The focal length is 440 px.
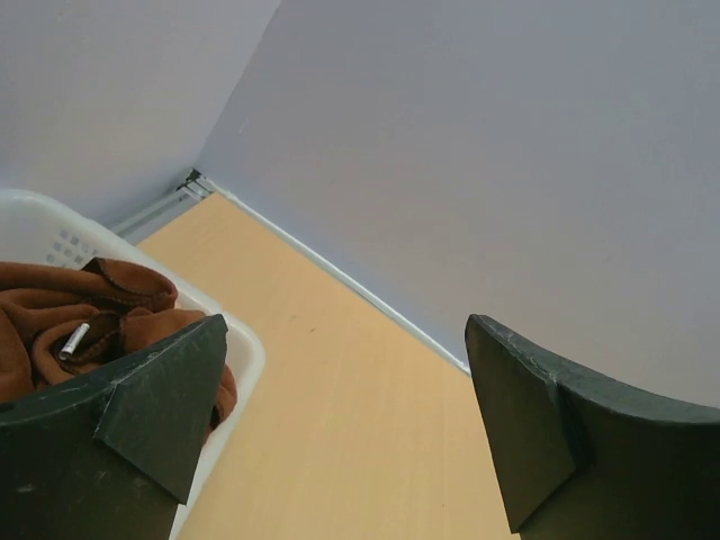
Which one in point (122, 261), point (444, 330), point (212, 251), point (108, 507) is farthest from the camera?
point (444, 330)

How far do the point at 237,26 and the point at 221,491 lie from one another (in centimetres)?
54.8

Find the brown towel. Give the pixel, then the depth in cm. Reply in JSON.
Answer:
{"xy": [68, 321], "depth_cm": 33.1}

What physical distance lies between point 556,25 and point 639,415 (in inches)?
26.30

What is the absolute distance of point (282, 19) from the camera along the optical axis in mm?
641

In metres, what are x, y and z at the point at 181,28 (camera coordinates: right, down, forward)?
(-0.190, -0.259, 0.455)

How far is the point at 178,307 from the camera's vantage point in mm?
399

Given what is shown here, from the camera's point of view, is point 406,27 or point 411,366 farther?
point 411,366

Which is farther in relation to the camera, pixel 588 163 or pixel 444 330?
pixel 444 330

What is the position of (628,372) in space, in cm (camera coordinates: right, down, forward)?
(49.4, 18.0, 81.2)

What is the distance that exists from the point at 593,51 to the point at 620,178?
0.19m

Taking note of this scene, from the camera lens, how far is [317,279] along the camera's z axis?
728 mm

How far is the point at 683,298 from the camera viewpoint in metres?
0.73

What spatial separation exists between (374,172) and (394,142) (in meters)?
0.06

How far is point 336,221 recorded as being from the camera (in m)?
0.78

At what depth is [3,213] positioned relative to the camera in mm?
359

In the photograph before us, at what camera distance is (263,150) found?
2.433ft

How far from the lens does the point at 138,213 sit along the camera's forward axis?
62.3 cm
